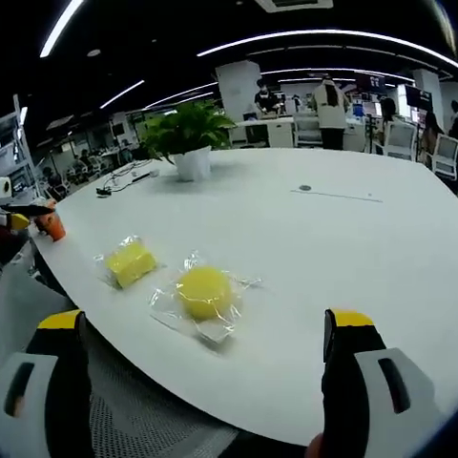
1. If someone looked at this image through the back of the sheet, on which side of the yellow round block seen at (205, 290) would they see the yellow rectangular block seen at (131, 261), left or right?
right
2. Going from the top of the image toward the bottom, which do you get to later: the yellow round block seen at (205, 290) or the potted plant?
the yellow round block
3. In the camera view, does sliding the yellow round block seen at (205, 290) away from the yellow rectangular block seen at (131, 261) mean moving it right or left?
right
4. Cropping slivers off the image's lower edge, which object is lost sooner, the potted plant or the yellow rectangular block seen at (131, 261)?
the yellow rectangular block
